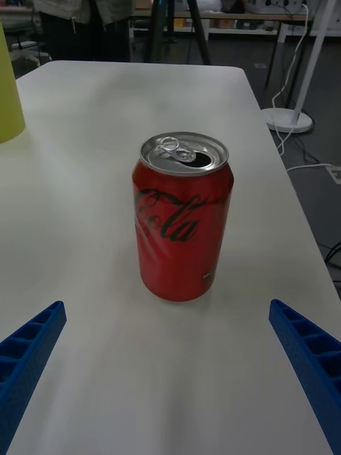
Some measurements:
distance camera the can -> 15.9 cm
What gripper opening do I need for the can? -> 6.2 cm
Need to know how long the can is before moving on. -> 13.1 cm
